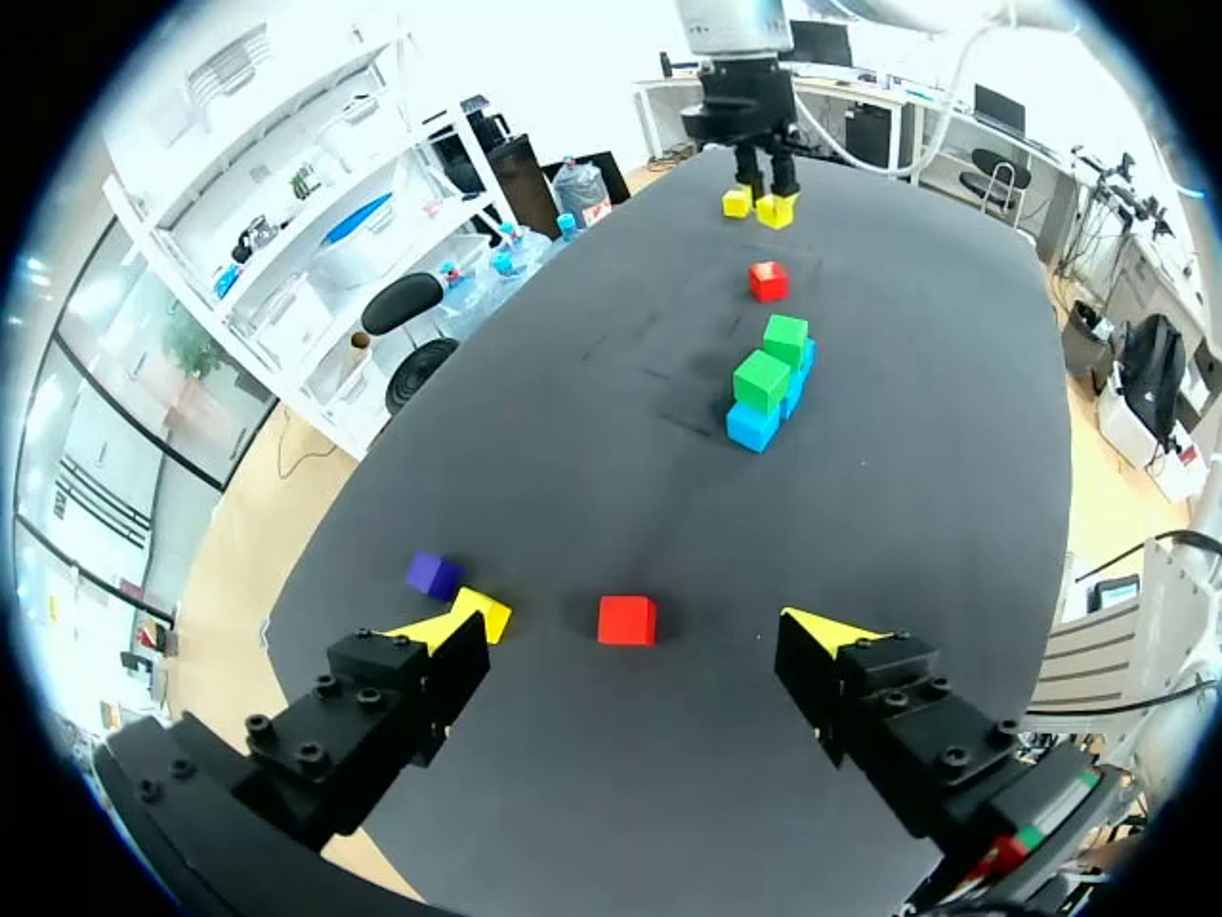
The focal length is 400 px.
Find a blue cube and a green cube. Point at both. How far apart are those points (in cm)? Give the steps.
Blue cube: pixel (753, 428), depth ≈ 27.8 cm
Green cube: pixel (760, 377), depth ≈ 25.9 cm
Difference across the image ≈ 3.4 cm
Depth difference = 27.8 - 25.9 = 1.9 cm
Distance = sqrt(difference across the image^2 + depth difference^2) = sqrt(3.4^2 + 1.9^2) = 3.9 cm
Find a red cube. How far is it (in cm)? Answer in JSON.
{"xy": [625, 616], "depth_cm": 23.4}
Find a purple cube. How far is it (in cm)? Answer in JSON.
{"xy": [434, 577], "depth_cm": 27.8}
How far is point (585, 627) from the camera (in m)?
0.27
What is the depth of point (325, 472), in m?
1.55
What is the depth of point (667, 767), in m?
0.20
